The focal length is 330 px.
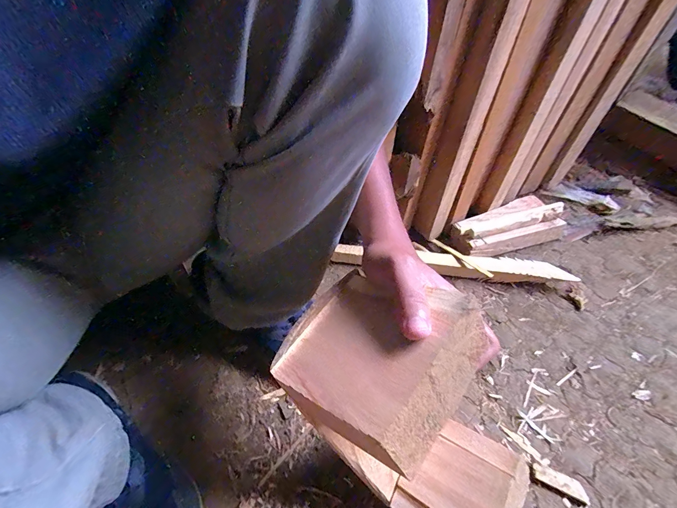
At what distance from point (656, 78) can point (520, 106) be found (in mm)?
685

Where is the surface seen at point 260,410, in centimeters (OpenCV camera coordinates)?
(-11.0, 22.0, 47.0)

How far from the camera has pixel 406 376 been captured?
0.198m

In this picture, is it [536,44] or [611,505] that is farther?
[536,44]

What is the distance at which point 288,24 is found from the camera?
0.150 meters

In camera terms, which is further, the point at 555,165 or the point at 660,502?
the point at 555,165

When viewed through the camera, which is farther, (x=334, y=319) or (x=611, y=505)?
(x=611, y=505)

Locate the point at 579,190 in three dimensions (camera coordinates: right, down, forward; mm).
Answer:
(531, -140, 733)

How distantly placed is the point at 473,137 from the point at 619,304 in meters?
0.366

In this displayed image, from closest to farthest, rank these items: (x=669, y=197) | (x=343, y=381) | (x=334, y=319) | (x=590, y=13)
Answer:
(x=343, y=381) → (x=334, y=319) → (x=590, y=13) → (x=669, y=197)

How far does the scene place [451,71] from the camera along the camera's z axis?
1.453 ft

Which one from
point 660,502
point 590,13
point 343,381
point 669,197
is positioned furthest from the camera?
point 669,197

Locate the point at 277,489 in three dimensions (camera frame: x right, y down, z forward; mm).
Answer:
(-74, 289, 409)

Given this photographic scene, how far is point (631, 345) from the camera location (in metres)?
0.502

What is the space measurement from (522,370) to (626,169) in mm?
615

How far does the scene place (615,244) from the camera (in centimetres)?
62.5

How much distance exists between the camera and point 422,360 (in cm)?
20.0

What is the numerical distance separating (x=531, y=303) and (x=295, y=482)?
45.5 cm

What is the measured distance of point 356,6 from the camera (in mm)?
150

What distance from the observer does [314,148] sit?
20.5 centimetres

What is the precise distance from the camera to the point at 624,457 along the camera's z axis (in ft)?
1.360

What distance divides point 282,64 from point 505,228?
553 millimetres

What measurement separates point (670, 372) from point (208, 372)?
0.664m
